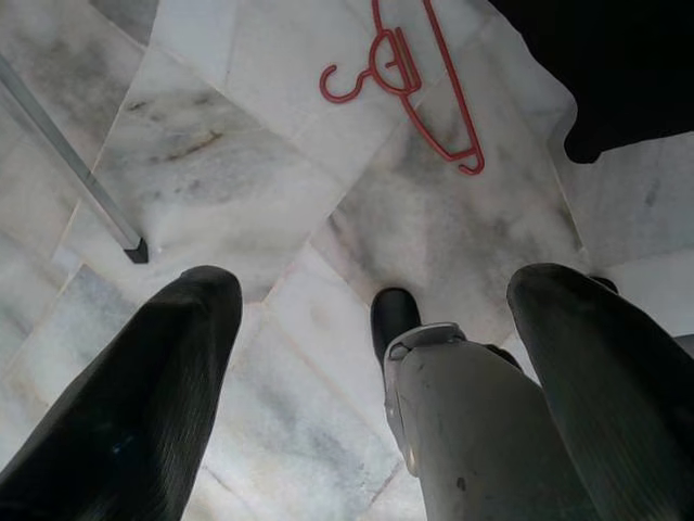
**Estimate the real-world distance between point (46, 317) and the marble floor at (218, 185). Give it in centimetres. No need to be exact. Just the number.**
31

**Estimate the real-world distance between point (65, 48) and point (593, 140). Give it in centimetres. No need to be exact. Just the number.**
70

**Estimate the real-world distance between point (586, 156) and point (517, 208). Give it in centimetres. No need to be exact. Just the number.**
12

